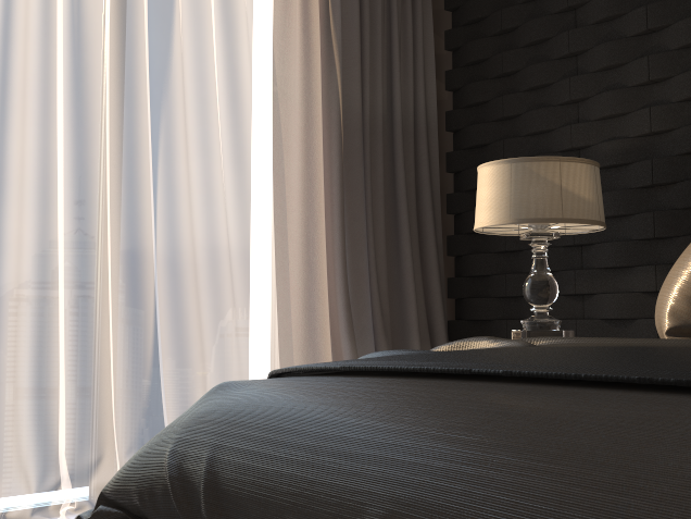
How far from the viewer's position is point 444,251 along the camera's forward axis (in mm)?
4659

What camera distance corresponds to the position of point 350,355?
4.01 meters

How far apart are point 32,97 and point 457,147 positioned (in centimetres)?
203

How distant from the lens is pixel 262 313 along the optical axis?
12.9ft

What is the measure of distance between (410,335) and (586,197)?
1.32 meters

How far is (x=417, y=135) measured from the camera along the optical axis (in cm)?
456

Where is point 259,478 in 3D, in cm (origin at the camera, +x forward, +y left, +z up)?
(151, 13, -34)

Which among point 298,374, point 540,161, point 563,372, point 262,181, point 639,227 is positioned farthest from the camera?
point 262,181

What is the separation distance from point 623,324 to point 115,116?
2080mm

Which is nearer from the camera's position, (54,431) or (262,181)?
(54,431)

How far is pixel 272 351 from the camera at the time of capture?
3961mm

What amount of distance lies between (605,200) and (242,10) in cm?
165

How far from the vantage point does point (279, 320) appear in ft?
13.0

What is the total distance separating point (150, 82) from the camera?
3.66m

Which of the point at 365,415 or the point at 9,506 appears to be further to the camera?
the point at 9,506

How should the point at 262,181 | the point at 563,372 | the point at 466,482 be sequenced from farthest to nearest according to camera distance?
the point at 262,181 > the point at 563,372 > the point at 466,482

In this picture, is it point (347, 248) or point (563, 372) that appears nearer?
point (563, 372)

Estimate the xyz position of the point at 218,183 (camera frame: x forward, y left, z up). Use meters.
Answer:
(3.78, 0.50, 0.30)

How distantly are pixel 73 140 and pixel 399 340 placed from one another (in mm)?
1706

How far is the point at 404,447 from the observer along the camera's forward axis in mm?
1288

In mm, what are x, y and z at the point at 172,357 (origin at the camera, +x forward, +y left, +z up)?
(3666, 655, -369)

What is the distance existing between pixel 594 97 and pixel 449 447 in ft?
9.37

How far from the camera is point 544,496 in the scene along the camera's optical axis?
1.05 meters
